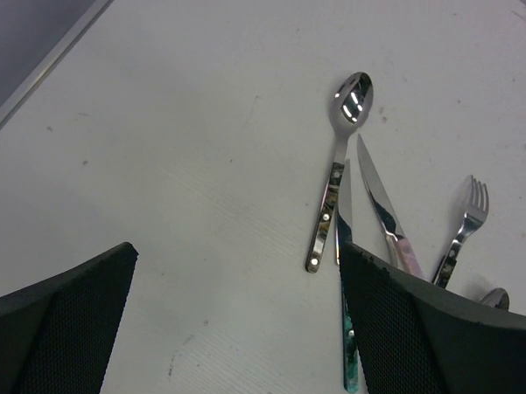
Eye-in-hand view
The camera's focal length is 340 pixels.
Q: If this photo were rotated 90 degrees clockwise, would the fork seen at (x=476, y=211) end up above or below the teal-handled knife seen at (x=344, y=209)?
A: below
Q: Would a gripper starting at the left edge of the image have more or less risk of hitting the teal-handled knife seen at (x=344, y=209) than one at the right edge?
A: less
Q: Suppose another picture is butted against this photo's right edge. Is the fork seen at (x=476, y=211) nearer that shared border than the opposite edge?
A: yes
